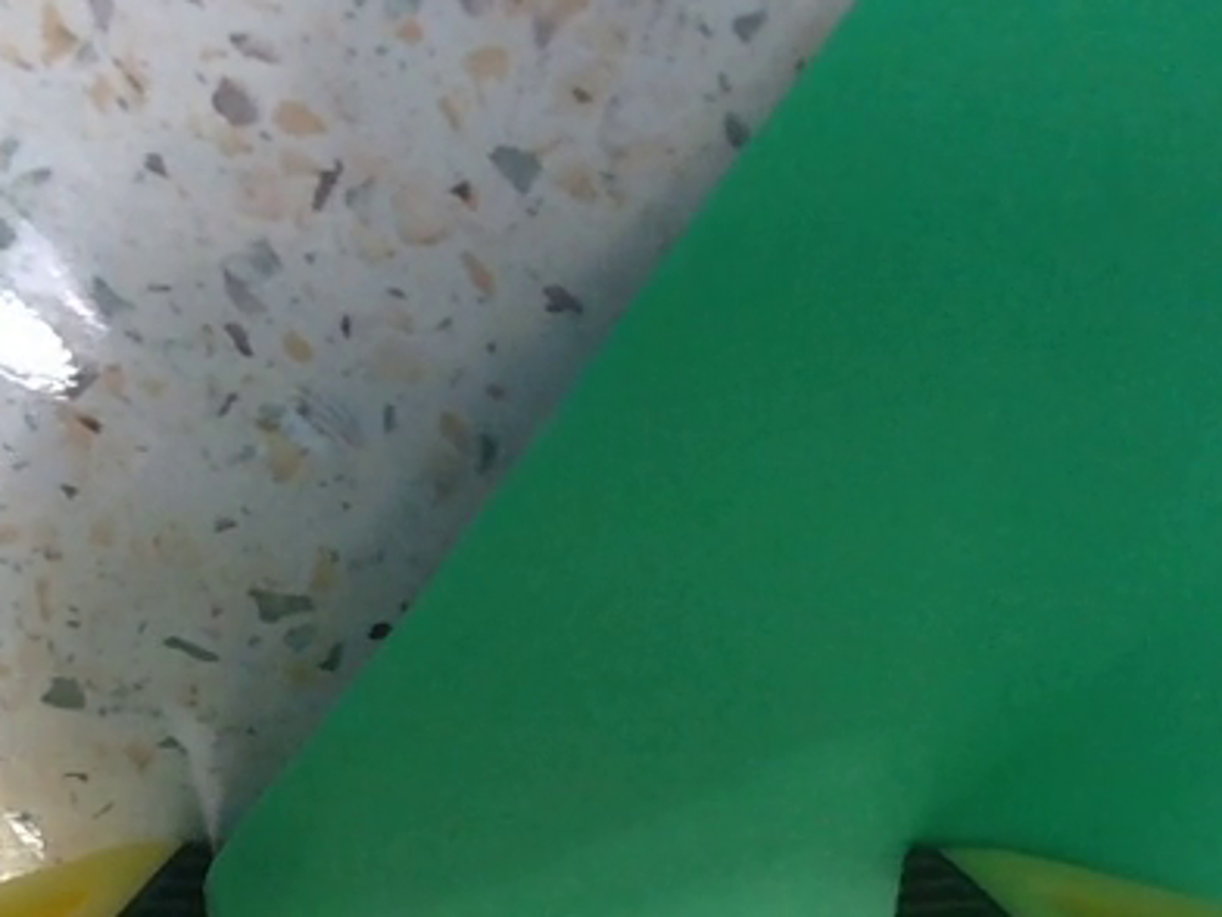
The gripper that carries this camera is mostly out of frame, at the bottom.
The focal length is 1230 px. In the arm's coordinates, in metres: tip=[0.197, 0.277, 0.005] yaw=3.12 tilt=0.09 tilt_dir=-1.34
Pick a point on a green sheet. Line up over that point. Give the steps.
Green sheet: at (1042, 481)
Going straight down, the gripper lands at: (562, 902)
Gap right in the image: about 0.030 m
Gap up in the image: about 0.037 m
Image right, in the arm's axes = (cos(yaw), sin(yaw)) = (cos(3.12), sin(3.12)) = (-1.000, 0.022)
Image up, in the arm's axes = (-sin(yaw), cos(yaw)) = (-0.022, -1.000)
Move = gap right * image right + gap up * image up = 0.030 * (-1.000, 0.022) + 0.037 * (-0.022, -1.000) = (-0.031, -0.036) m
New position = tip + move = (0.197, 0.277) + (-0.031, -0.036) = (0.166, 0.241) m
Length of the move = sqrt((-0.031)^2 + (-0.036)^2) = 0.048 m
Lined up to begin with (within 0.02 m)? 0.048 >= 0.02, so no
